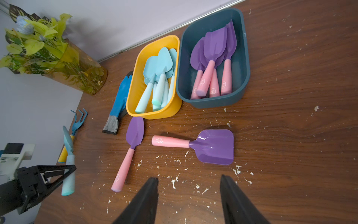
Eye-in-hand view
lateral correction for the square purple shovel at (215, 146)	Right
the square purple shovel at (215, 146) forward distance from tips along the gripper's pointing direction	0.16 metres
